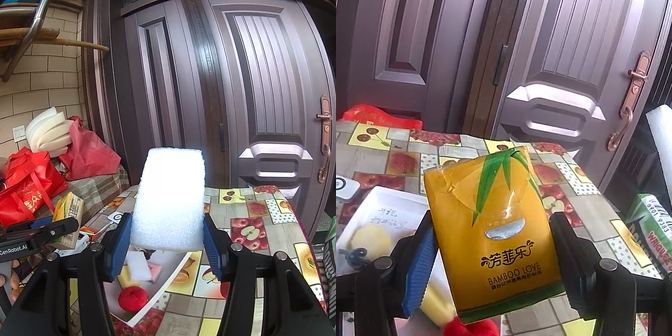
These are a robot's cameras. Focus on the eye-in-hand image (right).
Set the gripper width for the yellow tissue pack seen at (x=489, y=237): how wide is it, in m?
0.049 m
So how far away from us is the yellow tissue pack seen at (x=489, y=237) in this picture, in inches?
3.9 in
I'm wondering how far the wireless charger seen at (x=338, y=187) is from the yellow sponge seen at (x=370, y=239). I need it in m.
0.163 m
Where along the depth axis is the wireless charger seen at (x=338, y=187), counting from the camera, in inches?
16.9 in
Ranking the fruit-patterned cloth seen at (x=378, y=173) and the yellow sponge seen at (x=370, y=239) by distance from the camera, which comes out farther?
The fruit-patterned cloth
